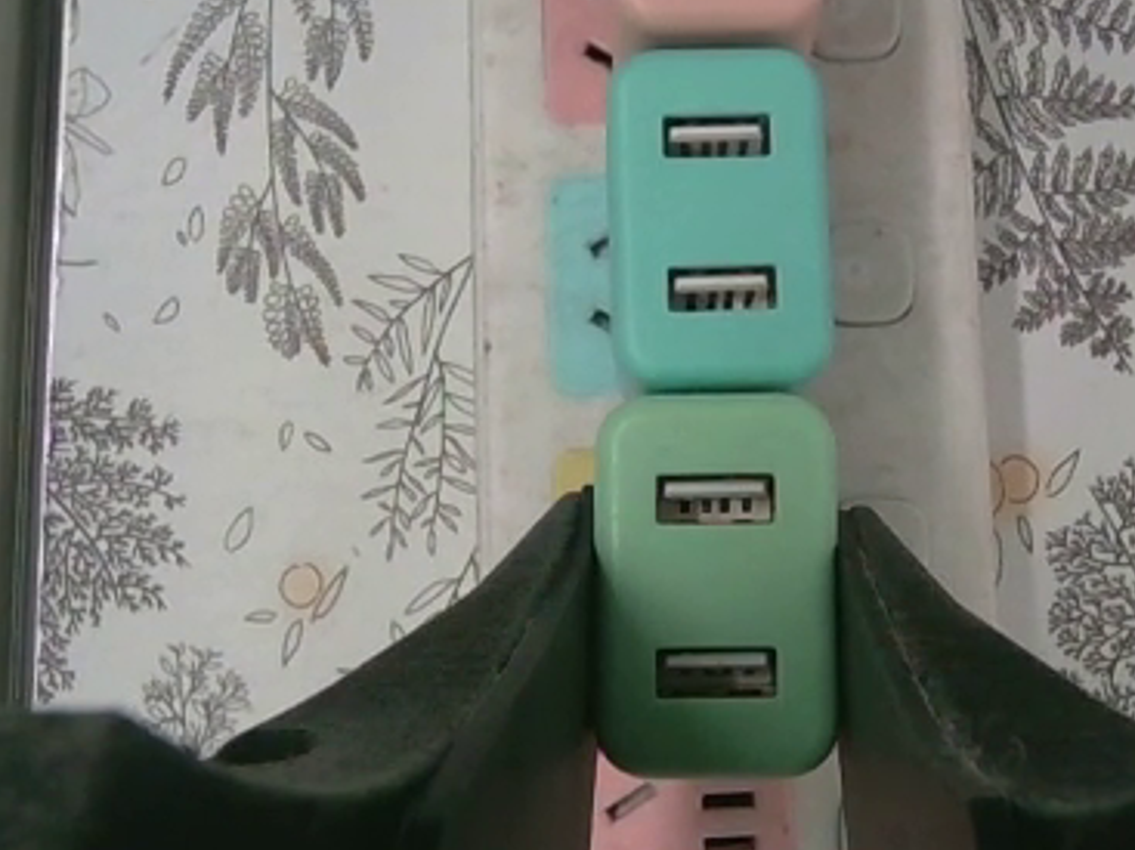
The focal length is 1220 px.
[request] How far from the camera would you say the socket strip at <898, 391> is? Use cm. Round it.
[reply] Around 18 centimeters.
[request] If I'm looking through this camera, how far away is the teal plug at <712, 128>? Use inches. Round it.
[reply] Roughly 6 inches.
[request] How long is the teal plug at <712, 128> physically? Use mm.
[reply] I'd put the teal plug at <712, 128> at 40 millimeters.
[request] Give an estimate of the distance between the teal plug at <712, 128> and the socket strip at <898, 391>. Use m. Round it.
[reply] ~0.06 meters
